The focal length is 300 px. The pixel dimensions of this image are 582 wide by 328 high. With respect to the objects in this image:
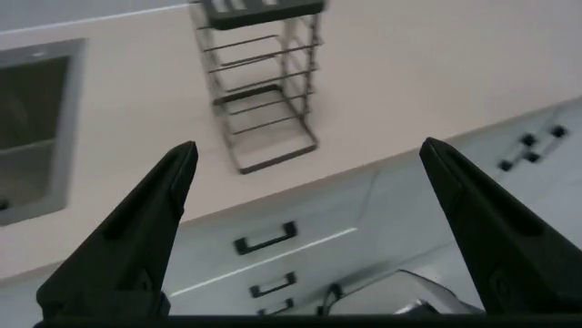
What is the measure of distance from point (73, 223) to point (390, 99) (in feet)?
1.520

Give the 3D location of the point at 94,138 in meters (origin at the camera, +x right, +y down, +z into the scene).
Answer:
(-0.280, -0.039, 0.426)

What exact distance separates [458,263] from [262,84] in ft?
3.364

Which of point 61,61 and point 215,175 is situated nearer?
point 215,175

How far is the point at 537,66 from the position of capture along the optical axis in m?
0.574

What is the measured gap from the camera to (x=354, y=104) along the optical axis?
474mm

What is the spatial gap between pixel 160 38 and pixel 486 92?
624mm

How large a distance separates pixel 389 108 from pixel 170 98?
1.148 ft

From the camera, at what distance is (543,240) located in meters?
0.075

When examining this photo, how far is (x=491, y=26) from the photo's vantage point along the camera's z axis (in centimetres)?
69.6

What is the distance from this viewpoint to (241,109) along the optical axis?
18.16 inches

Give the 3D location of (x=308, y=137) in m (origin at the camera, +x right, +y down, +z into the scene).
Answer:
(0.026, -0.040, 0.416)

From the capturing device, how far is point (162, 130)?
17.11 inches

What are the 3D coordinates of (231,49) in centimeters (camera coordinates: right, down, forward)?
(-11.9, -23.7, 61.1)

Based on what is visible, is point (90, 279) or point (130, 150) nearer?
point (90, 279)

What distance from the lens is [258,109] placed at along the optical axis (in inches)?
18.11

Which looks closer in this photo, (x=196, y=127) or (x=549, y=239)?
(x=549, y=239)

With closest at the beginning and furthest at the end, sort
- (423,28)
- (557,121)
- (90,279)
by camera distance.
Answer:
(90,279) → (557,121) → (423,28)

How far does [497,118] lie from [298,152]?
0.316 metres

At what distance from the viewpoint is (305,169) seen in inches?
14.91

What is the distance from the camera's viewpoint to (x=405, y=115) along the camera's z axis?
456 millimetres

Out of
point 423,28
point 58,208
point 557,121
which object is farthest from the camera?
point 423,28

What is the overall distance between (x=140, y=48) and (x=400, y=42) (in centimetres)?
53.3
